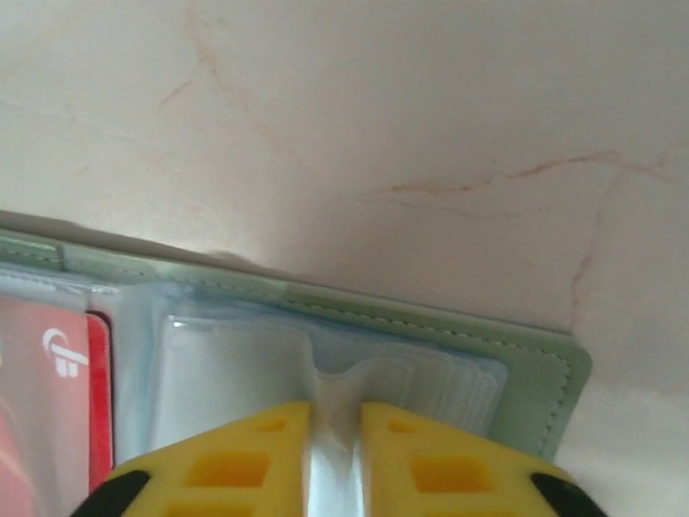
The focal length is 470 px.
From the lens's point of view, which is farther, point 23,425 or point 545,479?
point 23,425

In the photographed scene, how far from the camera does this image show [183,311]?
0.088 metres

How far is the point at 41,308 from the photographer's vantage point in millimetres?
88

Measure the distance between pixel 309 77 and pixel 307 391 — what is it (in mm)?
57

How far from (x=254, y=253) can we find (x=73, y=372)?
44 millimetres

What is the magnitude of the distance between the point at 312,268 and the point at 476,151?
3.6 cm

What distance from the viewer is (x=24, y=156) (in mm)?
85

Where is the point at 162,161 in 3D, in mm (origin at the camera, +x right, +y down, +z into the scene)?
(-33, -18, 83)

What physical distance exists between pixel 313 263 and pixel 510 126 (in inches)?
1.62

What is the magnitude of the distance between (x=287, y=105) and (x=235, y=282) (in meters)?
0.034

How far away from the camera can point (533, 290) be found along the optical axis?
0.085 metres

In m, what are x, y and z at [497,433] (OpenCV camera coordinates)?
(0.031, 0.035, 0.094)

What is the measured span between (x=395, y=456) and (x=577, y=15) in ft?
0.232

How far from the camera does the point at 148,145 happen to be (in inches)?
3.23

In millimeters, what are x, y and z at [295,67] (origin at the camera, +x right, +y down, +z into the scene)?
(-8, -31, 75)

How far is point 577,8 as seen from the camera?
2.69 inches

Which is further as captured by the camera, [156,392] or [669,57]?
[156,392]

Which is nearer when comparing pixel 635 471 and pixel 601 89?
pixel 601 89

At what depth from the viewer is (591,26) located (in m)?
0.069

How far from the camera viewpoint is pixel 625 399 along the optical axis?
91 mm

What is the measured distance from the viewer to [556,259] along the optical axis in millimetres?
82
